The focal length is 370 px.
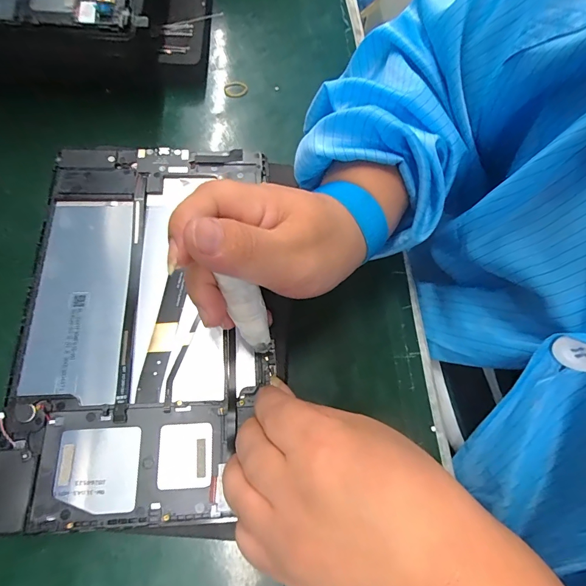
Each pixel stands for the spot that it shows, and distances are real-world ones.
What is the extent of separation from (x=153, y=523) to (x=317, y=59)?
412 millimetres

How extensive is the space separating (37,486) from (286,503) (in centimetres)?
13.5

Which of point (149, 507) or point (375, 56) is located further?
point (375, 56)

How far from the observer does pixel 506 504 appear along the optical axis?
219 millimetres

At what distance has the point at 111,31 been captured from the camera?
0.845 feet

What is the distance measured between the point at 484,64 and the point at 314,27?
255 millimetres

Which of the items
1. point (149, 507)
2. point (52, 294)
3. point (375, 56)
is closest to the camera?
point (149, 507)

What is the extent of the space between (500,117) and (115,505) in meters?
0.291

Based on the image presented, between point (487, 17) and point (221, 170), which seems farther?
point (221, 170)

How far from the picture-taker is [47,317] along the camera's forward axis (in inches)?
8.48

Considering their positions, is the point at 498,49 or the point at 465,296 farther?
the point at 465,296

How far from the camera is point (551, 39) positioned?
165 mm

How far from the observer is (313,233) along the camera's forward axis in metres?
0.174

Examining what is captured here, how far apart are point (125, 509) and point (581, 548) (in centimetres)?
22.5

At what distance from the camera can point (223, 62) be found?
349mm

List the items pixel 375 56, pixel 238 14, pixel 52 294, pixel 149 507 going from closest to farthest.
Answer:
pixel 149 507, pixel 52 294, pixel 375 56, pixel 238 14

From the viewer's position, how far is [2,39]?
0.247 m

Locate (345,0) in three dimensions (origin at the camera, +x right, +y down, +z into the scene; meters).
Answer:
(0.057, -0.315, 0.407)

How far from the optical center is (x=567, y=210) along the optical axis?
17.5cm

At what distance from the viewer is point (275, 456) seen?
15.4 centimetres

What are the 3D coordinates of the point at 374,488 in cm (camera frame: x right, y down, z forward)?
(3.1, 7.5, 13.7)

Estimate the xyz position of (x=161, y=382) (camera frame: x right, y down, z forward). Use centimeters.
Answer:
(-7.6, 5.2, 20.7)

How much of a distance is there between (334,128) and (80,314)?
0.187 metres
